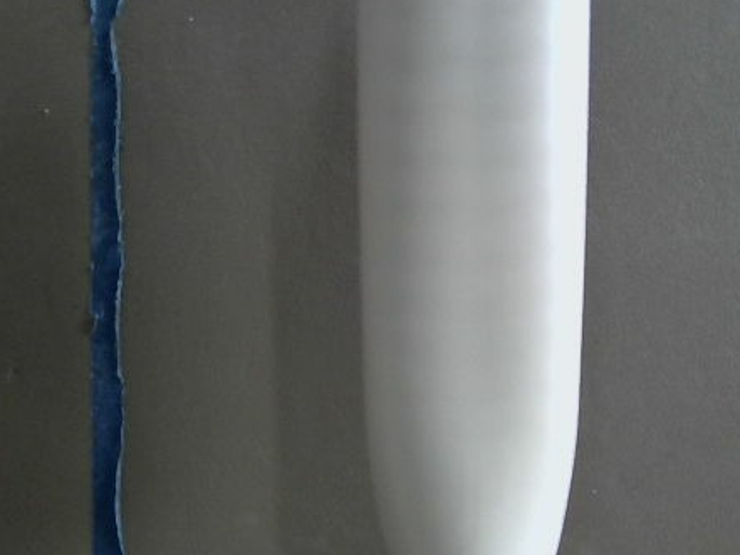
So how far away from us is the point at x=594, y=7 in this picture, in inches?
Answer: 8.8 in
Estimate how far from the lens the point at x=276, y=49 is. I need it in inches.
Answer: 9.0 in
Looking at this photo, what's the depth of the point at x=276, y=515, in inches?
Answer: 9.3 in
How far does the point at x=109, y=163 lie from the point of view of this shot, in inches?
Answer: 9.2 in
